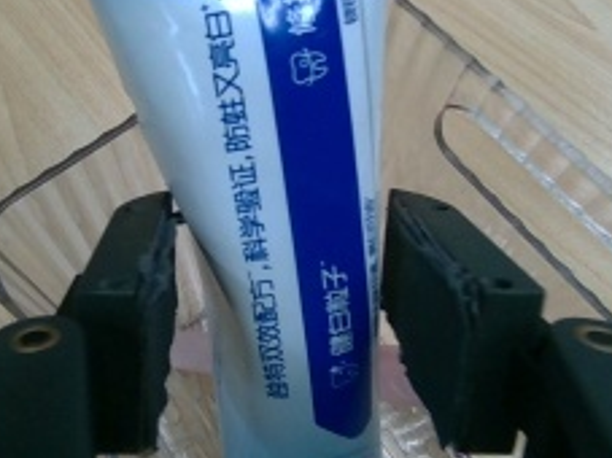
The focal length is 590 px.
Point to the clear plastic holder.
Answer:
(524, 152)

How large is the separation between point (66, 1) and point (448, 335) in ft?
0.82

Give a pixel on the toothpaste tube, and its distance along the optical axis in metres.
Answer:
(268, 138), 0.069 metres

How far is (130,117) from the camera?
0.23 meters

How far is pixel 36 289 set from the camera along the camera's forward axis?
197mm

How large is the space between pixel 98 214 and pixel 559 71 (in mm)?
201

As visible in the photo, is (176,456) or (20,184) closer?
(176,456)

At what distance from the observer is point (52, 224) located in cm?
20.8

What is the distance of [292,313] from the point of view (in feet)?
0.25

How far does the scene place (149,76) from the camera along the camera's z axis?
6.8cm

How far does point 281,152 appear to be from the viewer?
70 mm

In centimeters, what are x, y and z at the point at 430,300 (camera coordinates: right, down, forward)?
(1.6, 1.0, 8.2)

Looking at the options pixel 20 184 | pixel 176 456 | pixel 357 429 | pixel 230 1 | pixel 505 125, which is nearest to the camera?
pixel 230 1

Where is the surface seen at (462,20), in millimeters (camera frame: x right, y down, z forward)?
(69, -94, 270)

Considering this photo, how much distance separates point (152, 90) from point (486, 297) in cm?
4.7

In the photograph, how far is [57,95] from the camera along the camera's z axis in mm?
233

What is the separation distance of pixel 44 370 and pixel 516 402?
0.187 ft

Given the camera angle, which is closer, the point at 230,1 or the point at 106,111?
the point at 230,1

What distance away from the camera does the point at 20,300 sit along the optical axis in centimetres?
19.4
